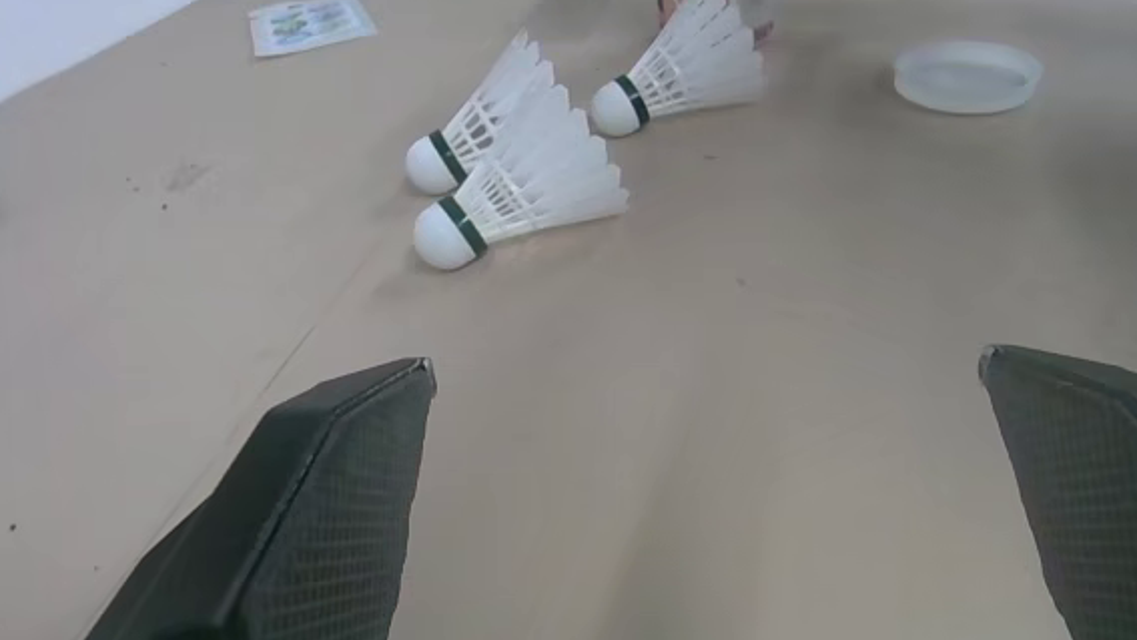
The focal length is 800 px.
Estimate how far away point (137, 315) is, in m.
0.311
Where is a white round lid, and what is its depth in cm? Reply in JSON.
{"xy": [949, 77], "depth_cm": 38.9}
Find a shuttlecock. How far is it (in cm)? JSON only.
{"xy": [442, 157], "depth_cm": 33.9}
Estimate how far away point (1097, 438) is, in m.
0.077
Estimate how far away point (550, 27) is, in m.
0.527
